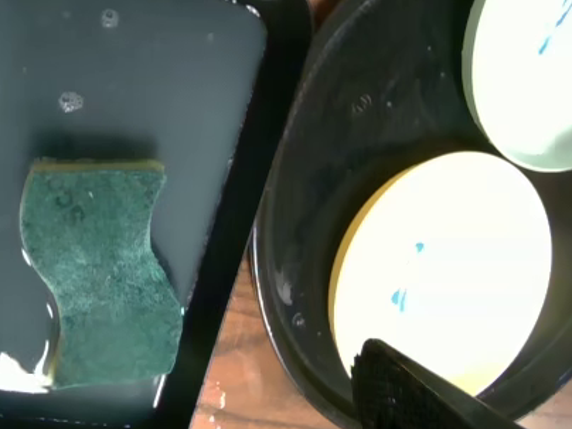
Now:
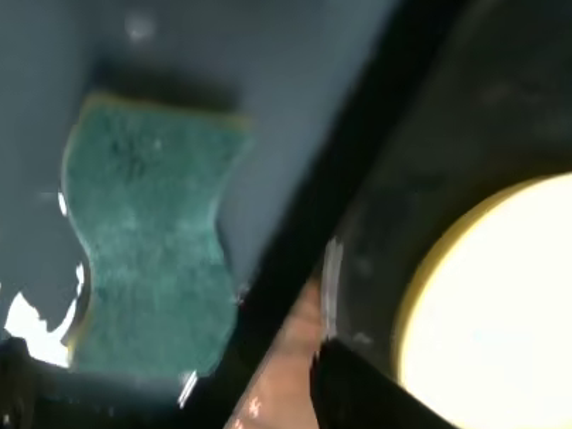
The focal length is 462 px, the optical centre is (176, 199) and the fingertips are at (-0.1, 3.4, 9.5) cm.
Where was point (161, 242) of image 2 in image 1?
[109, 270]
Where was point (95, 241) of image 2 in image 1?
[56, 278]
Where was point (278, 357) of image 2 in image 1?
[228, 350]
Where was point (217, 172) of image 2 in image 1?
[143, 206]
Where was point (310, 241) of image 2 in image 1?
[233, 248]
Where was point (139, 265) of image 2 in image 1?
[95, 292]
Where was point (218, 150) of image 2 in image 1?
[140, 190]
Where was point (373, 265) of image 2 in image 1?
[296, 256]
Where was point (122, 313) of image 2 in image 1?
[88, 335]
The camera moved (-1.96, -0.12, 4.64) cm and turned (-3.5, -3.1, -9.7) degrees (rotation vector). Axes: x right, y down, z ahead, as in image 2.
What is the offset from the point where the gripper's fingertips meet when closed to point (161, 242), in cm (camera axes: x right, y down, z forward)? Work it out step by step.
Same point in image 1: (109, 270)
Lens distortion: small
With the camera's turn undone = (109, 270) rotated by (3.5, 3.1, 9.7) degrees = (126, 231)
Parallax in x = 126 - 161 = -35 px
Pixels from centre = 126 - 176 = -50 px
Depth = (focal length × move right - pixels from centre × move ahead) / parallax = (462 × (-1.96) - (-50) × 4.64) / (-35) = (-905.52 - (-232)) / (-35) = -673.52 / (-35) = 19.2 cm
Right of the camera = (x - centre x) × depth / focal length = (161 - 176) × 19.2 / 462 = -0.6 cm
Down from the camera = (y - centre y) × depth / focal length = (242 - 199) × 19.2 / 462 = 1.8 cm
From the fingertips = (right, down, depth) - fingertips = (-0.6, 1.8, 19.2) - (-0.1, 3.4, 9.5) = (-0.5, -1.6, 9.7) cm
If I closed now, would that point be between the fingertips? no
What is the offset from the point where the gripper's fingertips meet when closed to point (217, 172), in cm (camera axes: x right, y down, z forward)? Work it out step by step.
Same point in image 1: (143, 206)
Lens distortion: small
With the camera's turn undone = (143, 206) rotated by (3.5, 3.1, 9.7) degrees = (170, 174)
Parallax in x = 170 - 217 = -47 px
Pixels from centre = 170 - 176 = -6 px
Depth = (focal length × move right - pixels from centre × move ahead) / parallax = (462 × (-1.96) - (-6) × 4.64) / (-47) = (-905.52 - (-27.84)) / (-47) = -877.68 / (-47) = 18.7 cm
Right of the camera = (x - centre x) × depth / focal length = (217 - 176) × 18.7 / 462 = 1.7 cm
Down from the camera = (y - centre y) × depth / focal length = (172 - 199) × 18.7 / 462 = -1.1 cm
From the fingertips = (right, down, depth) - fingertips = (1.7, -1.1, 18.7) - (-0.1, 3.4, 9.5) = (1.8, -4.5, 9.2) cm
If I closed now, would that point be between the fingertips? no
